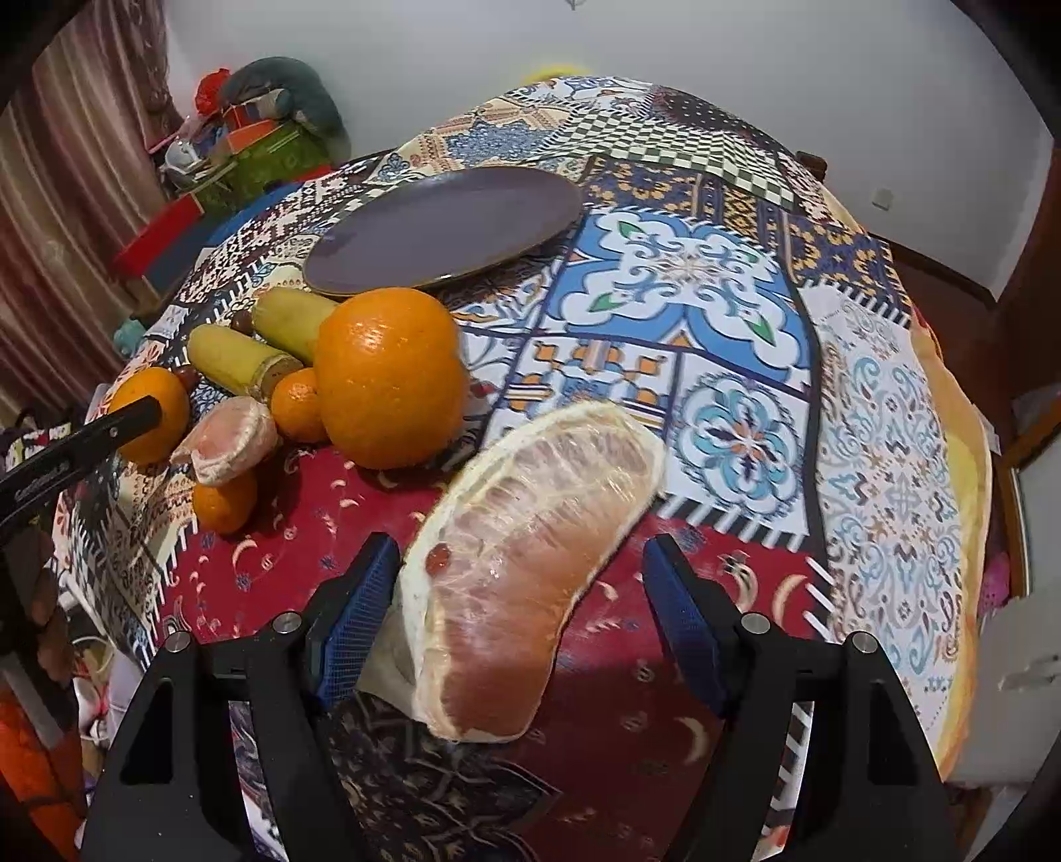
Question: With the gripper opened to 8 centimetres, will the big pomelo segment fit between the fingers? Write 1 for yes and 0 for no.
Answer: 1

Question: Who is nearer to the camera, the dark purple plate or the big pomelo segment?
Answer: The big pomelo segment.

